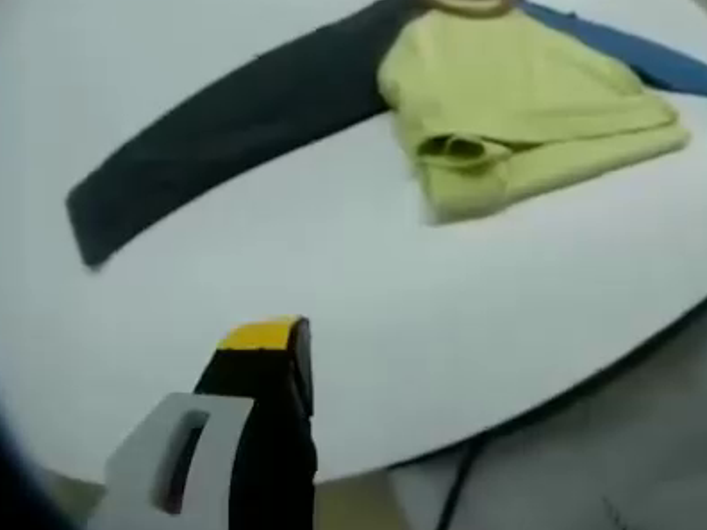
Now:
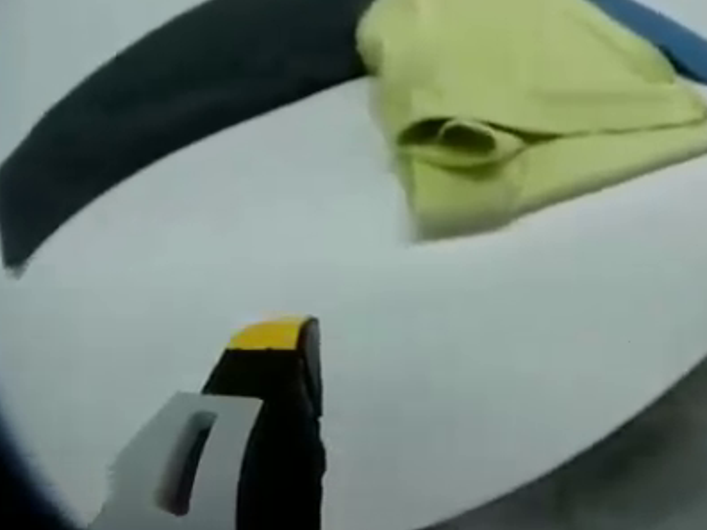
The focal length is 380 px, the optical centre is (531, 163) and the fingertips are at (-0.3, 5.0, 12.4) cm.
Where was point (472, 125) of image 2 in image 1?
[468, 139]
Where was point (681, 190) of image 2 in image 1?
[650, 180]
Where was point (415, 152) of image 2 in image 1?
[429, 161]
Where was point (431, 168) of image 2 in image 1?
[442, 171]
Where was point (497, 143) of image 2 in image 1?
[487, 149]
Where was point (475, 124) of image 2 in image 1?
[471, 137]
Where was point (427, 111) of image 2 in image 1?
[434, 130]
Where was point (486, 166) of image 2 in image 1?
[481, 165]
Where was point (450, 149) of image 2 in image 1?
[455, 156]
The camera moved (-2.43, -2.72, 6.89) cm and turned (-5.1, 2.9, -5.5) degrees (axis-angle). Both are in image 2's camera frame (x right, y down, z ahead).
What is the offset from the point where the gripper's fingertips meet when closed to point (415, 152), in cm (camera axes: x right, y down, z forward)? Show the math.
Same point in image 1: (429, 161)
Lens distortion: small
With the camera's turn undone = (429, 161) rotated by (5.1, -2.9, 5.5) degrees = (410, 116)
Disparity in y = 116 - 152 = -36 px
Pixels from centre = 116 - 163 = -47 px
Depth = (focal length × move down - pixels from centre × move ahead) / disparity = (380 × (-2.72) - (-47) × 6.89) / (-36) = (-1033.6 - (-323.83)) / (-36) = -709.77 / (-36) = 19.7 cm
Right of the camera ≈ -6.2 cm
Down from the camera ≈ -0.6 cm
Offset = (right, down, depth) - fingertips = (-6.2, -0.6, 19.7) - (-0.3, 5.0, 12.4) = (-5.9, -5.6, 7.3) cm
Between the fingers? no
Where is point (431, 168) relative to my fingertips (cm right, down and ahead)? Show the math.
Same point in image 1: (442, 171)
Lens distortion: small
With the camera's turn undone = (442, 171) rotated by (5.1, -2.9, 5.5) degrees = (422, 127)
Disparity in y = 127 - 168 = -41 px
Pixels from centre = 127 - 163 = -36 px
Depth = (focal length × move down - pixels from centre × move ahead) / disparity = (380 × (-2.72) - (-36) × 6.89) / (-41) = (-1033.6 - (-248.04)) / (-41) = -785.56 / (-41) = 19.2 cm
Right of the camera ≈ -5.2 cm
Down from the camera ≈ 0.3 cm
Offset = (right, down, depth) - fingertips = (-5.2, 0.3, 19.2) - (-0.3, 5.0, 12.4) = (-4.9, -4.7, 6.8) cm
Between the fingers? no
